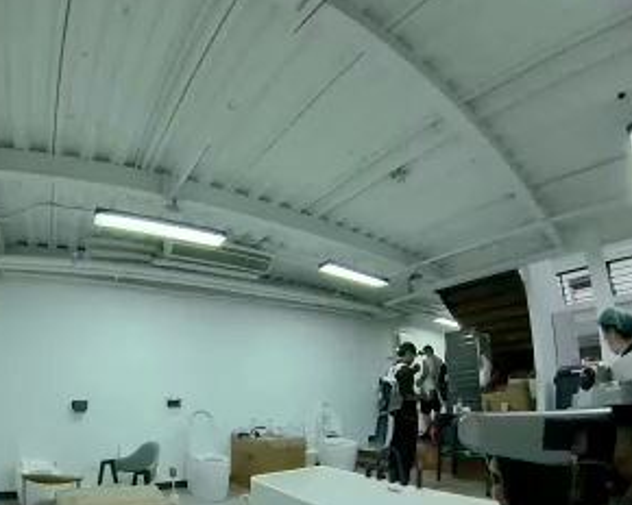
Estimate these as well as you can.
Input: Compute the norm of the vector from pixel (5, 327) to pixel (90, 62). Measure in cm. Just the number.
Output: 287.0
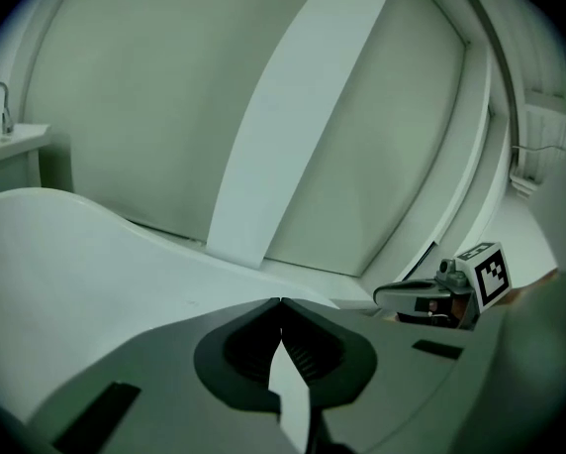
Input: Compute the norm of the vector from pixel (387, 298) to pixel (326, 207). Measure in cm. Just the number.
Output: 55.3
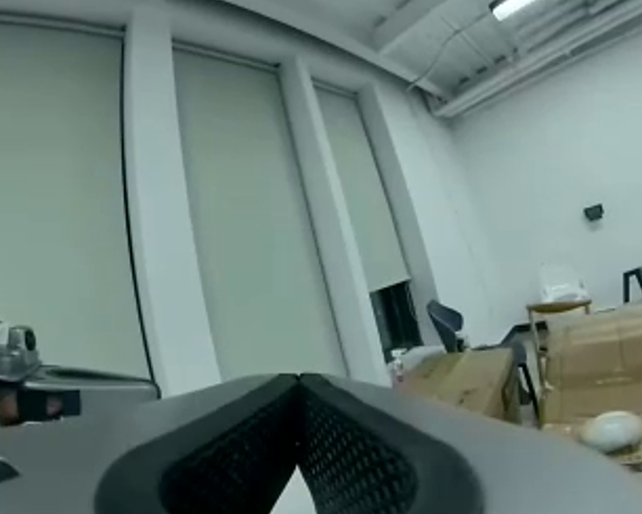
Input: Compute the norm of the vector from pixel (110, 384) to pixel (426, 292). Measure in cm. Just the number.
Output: 243.0
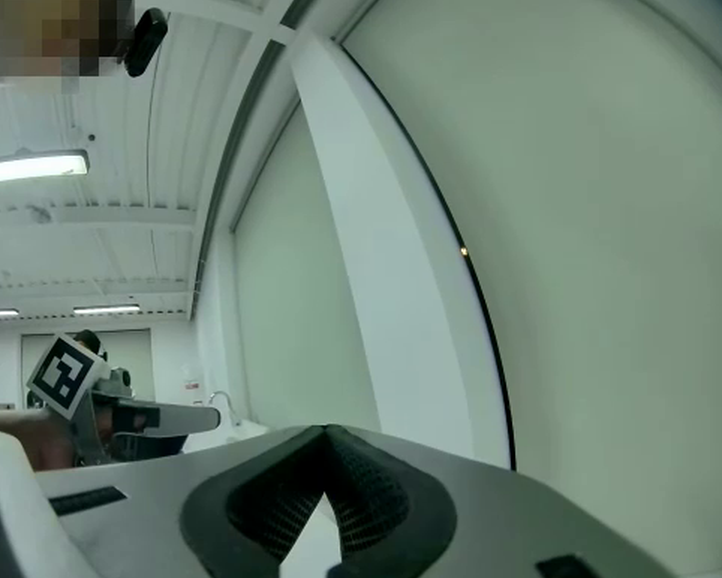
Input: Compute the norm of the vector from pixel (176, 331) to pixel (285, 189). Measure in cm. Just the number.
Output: 568.3
